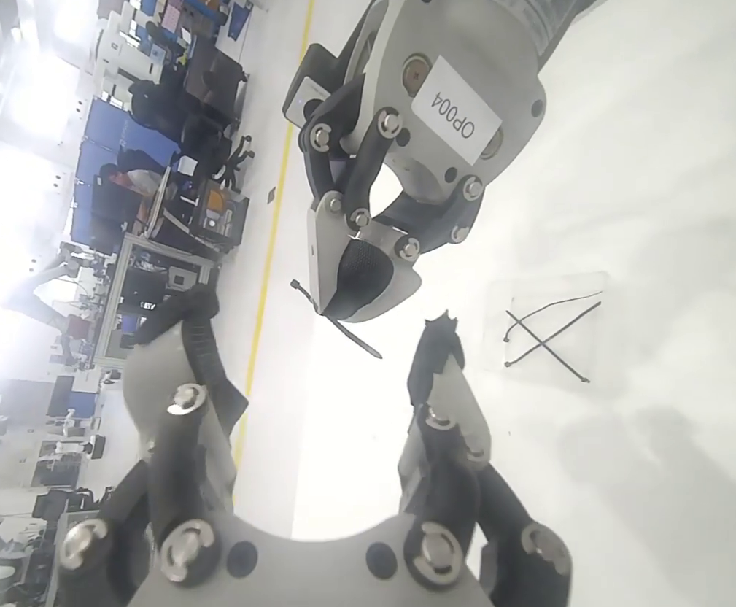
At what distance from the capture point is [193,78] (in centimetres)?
362.3

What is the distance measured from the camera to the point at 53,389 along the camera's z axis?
13.141ft

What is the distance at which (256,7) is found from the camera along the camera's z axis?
445.2 cm

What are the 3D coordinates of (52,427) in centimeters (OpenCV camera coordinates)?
(-460.0, 181.4, 391.4)

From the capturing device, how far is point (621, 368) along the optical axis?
30.3cm

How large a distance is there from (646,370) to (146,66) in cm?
512.0

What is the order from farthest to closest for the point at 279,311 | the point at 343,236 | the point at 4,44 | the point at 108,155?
the point at 4,44 > the point at 108,155 > the point at 279,311 > the point at 343,236

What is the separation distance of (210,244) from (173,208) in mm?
470

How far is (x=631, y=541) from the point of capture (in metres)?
0.266

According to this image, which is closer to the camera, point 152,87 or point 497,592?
point 497,592

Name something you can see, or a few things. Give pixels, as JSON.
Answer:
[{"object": "transparent rectangular sheet", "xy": [597, 348]}]

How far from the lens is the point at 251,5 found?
451.4cm

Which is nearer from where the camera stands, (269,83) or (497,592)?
(497,592)

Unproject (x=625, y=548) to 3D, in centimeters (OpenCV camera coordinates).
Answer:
(18.9, 18.7, 26.6)

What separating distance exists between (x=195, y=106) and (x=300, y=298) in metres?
3.051

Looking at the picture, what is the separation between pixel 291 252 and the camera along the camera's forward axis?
85.55 inches

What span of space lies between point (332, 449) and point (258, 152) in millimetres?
3280

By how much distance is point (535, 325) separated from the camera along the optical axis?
35.7 cm
